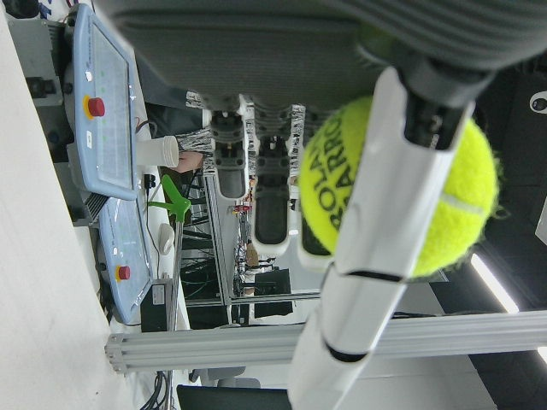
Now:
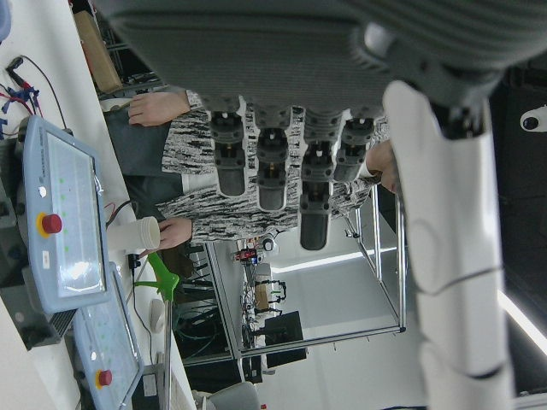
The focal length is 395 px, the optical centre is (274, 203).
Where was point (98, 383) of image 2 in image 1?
[118, 276]
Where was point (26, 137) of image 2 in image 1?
[76, 21]
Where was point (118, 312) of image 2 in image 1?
[135, 221]
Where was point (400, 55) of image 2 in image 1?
on the gripper
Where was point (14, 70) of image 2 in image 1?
out of view
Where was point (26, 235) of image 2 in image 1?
[72, 113]
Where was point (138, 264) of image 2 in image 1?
[153, 185]
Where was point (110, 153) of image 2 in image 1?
[135, 71]
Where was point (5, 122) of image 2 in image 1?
[49, 12]
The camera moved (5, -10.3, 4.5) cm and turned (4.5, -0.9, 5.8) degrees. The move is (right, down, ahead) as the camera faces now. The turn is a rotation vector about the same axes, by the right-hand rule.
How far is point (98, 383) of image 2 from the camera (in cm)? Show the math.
Same point in image 1: (118, 276)
Lens distortion: small
With the camera's turn undone = (118, 276) rotated by (-4.5, 0.9, -5.8) degrees = (132, 323)
Disparity in y = 323 - 383 = -60 px
Pixels from centre = 323 - 203 = 120 px
Depth = (focal length * move down - pixels from centre * move ahead) / disparity = (395 * (-10.3) - 120 * 4.5) / (-60) = (-4068.5 - 540) / (-60) = -4608.5 / (-60) = 76.8 cm
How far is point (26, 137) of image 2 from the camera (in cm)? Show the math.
Same point in image 1: (76, 21)
Lens distortion: small
With the camera's turn undone = (76, 21) rotated by (-4.5, 0.9, -5.8) degrees = (74, 78)
Disparity in y = 78 - 137 = -59 px
Pixels from centre = 78 - 203 = -125 px
Depth = (focal length * move down - pixels from centre * move ahead) / disparity = (395 * (-10.3) - (-125) * 4.5) / (-59) = (-4068.5 - (-562.5)) / (-59) = -3506 / (-59) = 59.4 cm
